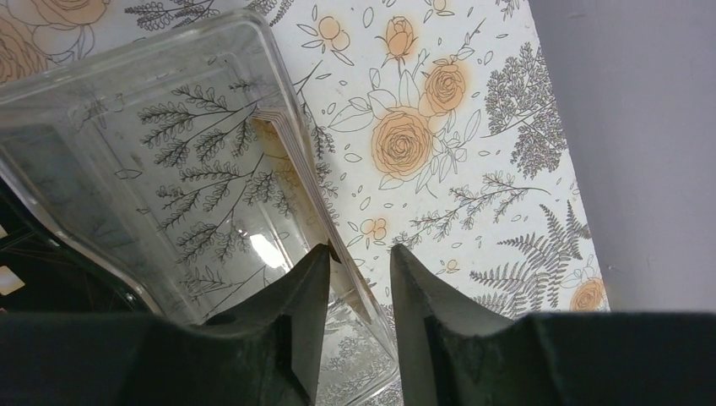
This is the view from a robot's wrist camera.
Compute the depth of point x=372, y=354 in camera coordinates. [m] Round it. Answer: 0.24 m.
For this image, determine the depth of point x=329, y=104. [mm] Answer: The depth is 187 mm.
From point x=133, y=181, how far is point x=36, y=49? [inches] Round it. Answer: Roughly 2 in.
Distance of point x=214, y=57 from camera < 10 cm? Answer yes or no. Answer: No.
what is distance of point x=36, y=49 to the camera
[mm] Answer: The camera is 138 mm from point x=36, y=49.
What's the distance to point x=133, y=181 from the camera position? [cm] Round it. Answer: About 16 cm.
